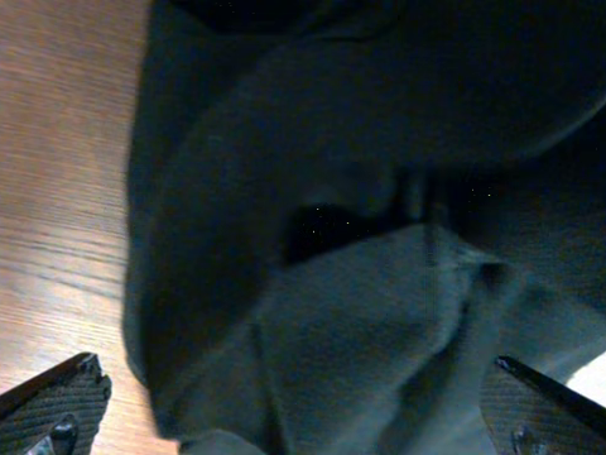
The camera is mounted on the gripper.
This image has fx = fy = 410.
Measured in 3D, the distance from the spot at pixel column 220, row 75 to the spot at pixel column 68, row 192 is 9 centimeters.
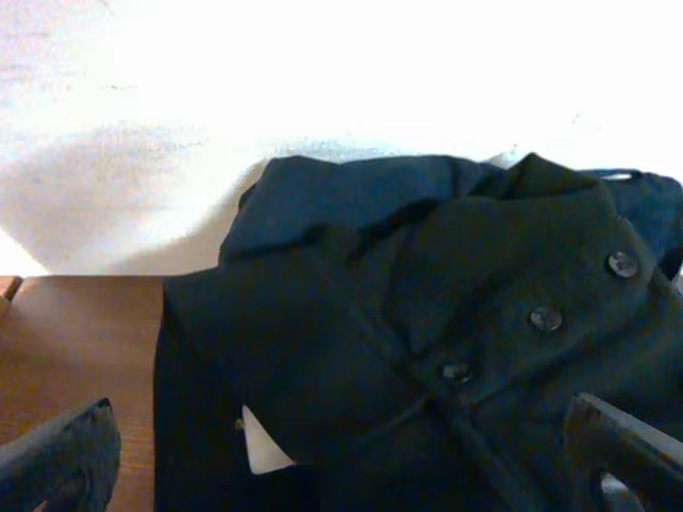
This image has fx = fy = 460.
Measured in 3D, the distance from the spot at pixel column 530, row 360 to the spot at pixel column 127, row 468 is 26 centimeters.
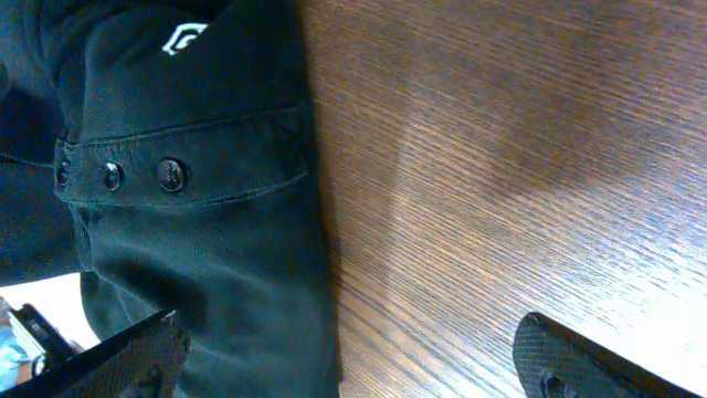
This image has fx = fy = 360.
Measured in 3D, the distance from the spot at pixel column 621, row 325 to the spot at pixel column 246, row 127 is 14 centimeters.
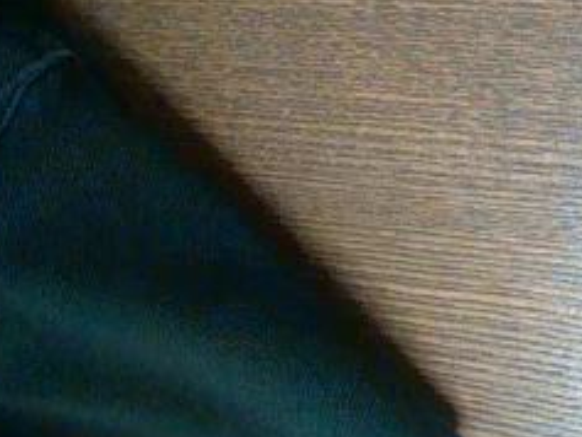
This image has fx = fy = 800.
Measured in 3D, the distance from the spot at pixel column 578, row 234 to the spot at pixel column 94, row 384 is 12 centimeters.
